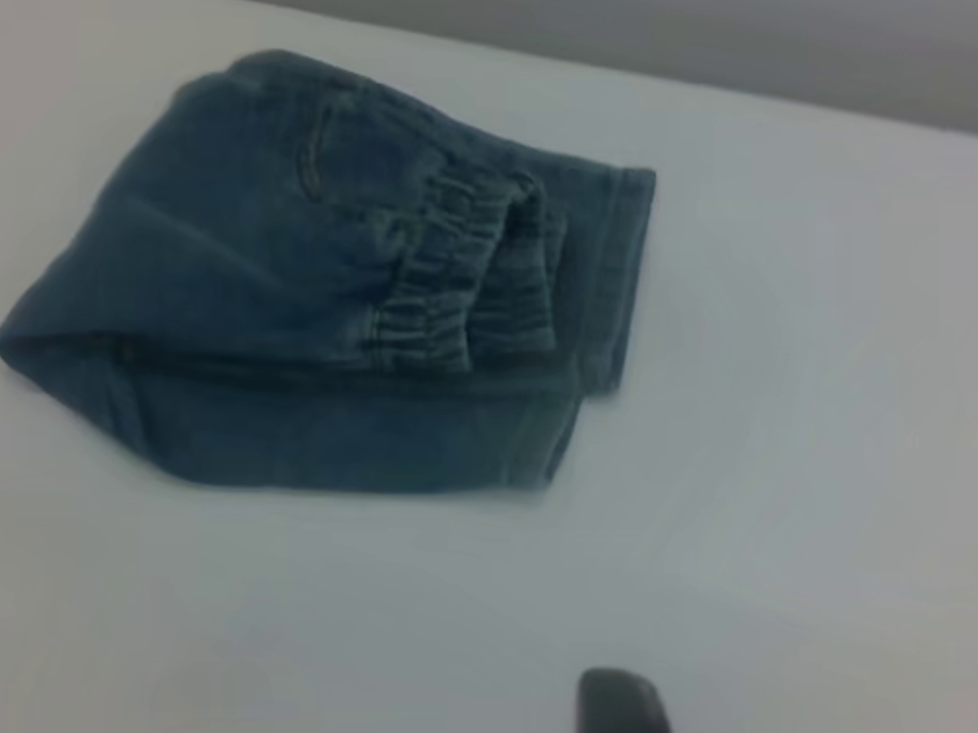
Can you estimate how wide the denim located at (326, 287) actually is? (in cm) 27.3 cm
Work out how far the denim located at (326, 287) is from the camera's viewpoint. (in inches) 22.1 in
